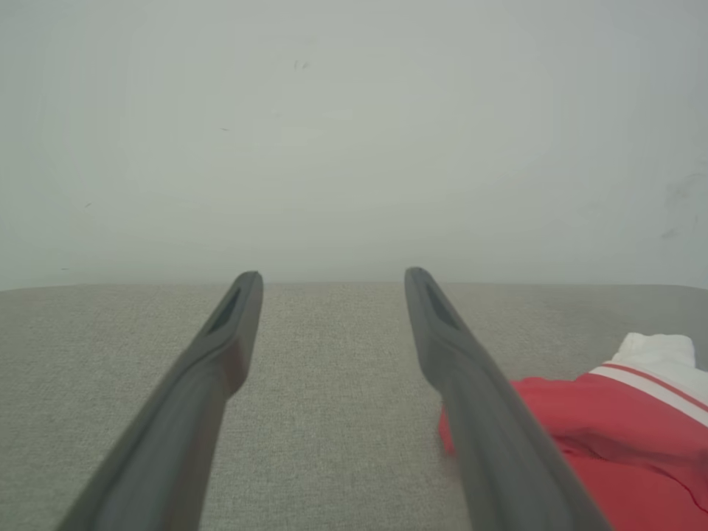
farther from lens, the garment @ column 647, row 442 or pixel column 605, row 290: pixel column 605, row 290
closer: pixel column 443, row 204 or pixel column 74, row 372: pixel column 74, row 372
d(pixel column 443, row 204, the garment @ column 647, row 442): 48.0cm
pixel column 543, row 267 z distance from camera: 71.0cm
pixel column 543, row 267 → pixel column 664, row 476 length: 58.8cm
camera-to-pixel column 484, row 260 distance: 68.1cm
